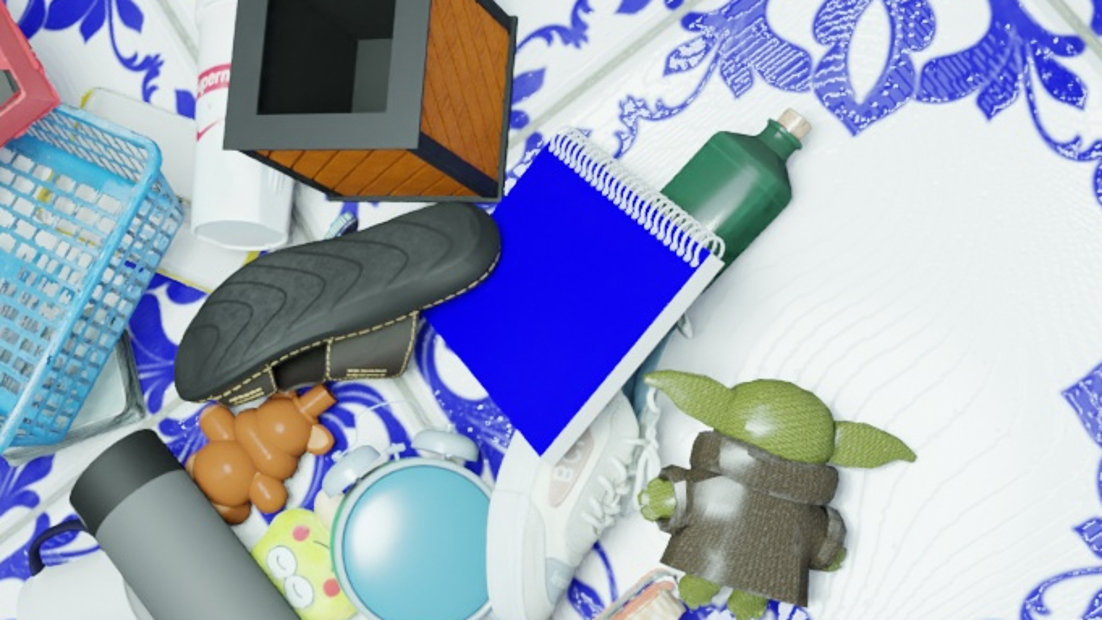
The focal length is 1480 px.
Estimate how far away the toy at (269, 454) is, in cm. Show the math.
Edge pixels: (194, 453), (326, 453)
Physical size across the view ~ 9.9 cm
Apparent size = 326 - 194 = 132 px
Depth = focal length * physical size / apparent size = 1480 * 9.9 / 132 = 111.0 cm
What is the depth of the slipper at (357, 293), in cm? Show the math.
Edge pixels: (174, 360), (497, 264)
Physical size across the view ~ 24.4 cm
Apparent size = sqrt((497 - 174)**2 + (360 - 264)**2) = 337 px
Depth = focal length * physical size / apparent size = 1480 * 24.4 / 337 = 107.2 cm
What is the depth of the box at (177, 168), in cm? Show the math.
Edge pixels: (106, 89), (204, 293)
Physical size across the view ~ 18.1 cm
Apparent size = sqrt((204 - 106)**2 + (293 - 89)**2) = 226 px
Depth = focal length * physical size / apparent size = 1480 * 18.1 / 226 = 118.5 cm
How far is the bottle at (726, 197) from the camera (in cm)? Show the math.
Edge pixels: (803, 117), (698, 222)
Physical size across the view ~ 9.9 cm
Apparent size = sqrt((803 - 698)**2 + (222 - 117)**2) = 148 px
Depth = focal length * physical size / apparent size = 1480 * 9.9 / 148 = 99.0 cm
